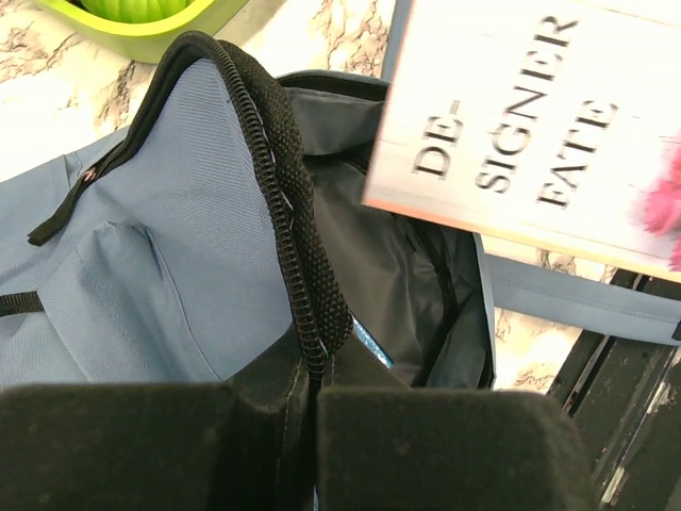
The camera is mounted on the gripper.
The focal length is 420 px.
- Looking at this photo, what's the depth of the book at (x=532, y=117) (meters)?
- The depth is 0.190 m.
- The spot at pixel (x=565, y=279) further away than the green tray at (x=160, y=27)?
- Yes.
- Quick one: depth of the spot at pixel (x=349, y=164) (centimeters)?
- About 35.2 cm.
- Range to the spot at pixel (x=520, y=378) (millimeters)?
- It's 383 mm away.
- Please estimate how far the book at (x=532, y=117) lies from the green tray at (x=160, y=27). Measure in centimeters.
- Just about 24.2 cm.
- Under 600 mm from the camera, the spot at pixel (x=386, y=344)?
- Yes.
